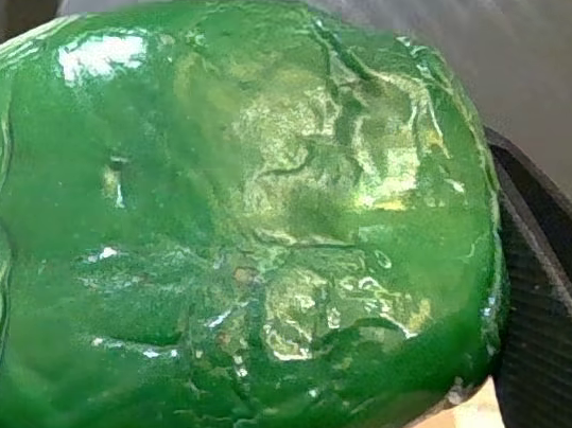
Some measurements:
the spot at (428, 17) camera range (centimeters): 25.9
direct distance the spot at (478, 57)–the spot at (499, 51) (centimeters): 0.8
camera depth of the spot at (16, 10) (centimeters): 24.0
3D dist the spot at (428, 17) to the spot at (16, 10) (centimeters): 15.3
depth at the spot at (499, 51) (centimeters): 25.9
the spot at (478, 57) depth estimate (centimeters): 25.9
